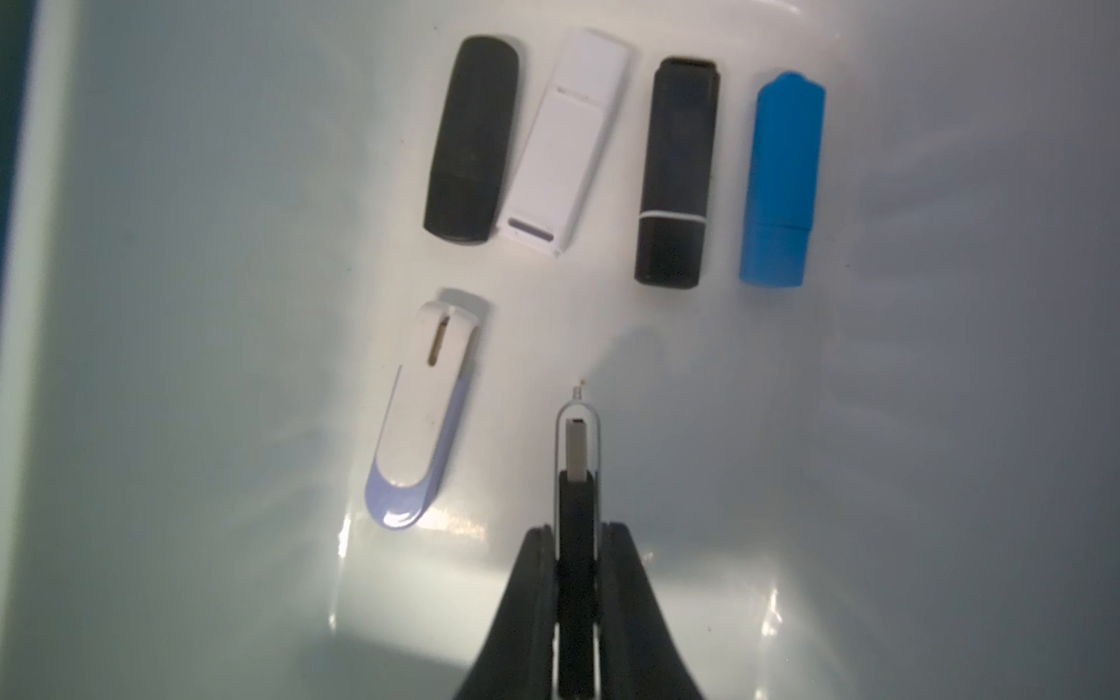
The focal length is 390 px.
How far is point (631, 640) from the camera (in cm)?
6.1
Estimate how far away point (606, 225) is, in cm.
11.6
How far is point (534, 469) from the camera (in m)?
0.118
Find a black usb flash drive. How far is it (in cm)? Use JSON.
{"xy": [686, 81], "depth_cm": 10.8}
